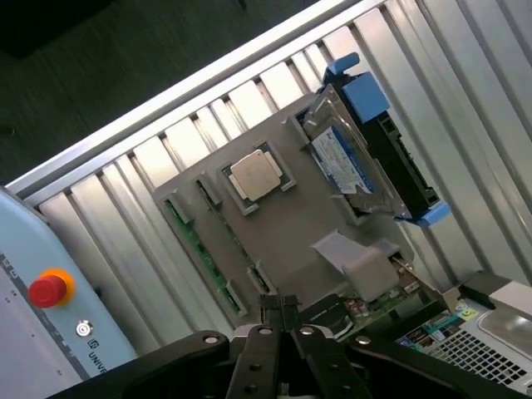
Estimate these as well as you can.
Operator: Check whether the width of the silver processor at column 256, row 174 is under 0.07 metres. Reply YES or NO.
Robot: YES
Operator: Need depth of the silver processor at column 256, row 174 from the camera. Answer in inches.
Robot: 13.3 inches
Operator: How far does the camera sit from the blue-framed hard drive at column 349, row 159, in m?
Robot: 0.248 metres
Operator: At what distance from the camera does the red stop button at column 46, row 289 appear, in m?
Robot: 0.299 metres
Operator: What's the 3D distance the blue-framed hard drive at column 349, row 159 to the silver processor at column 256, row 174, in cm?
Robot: 11.6 centimetres
